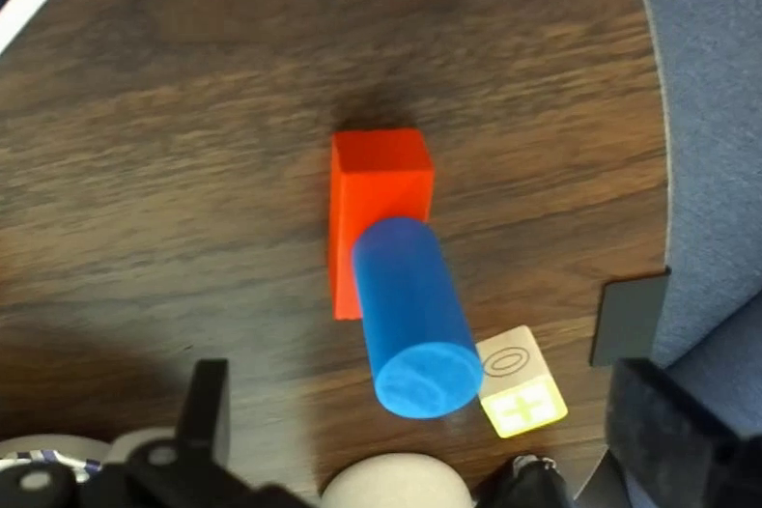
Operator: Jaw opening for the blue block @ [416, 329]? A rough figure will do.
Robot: 1 in
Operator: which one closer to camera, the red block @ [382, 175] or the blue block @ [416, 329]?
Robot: The blue block
